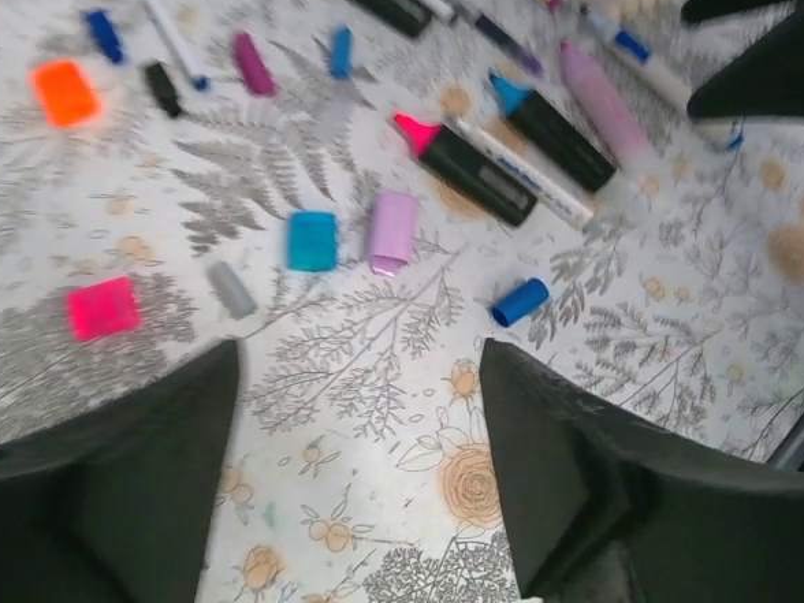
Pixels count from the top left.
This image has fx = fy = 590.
TCP lateral offset to the blue cap @ column 104, row 34: Left by 148 mm.
the purple pen @ column 583, row 75 fingertip range: 306 mm.
axial distance tip to the blue cap @ column 104, row 34: 240 mm.
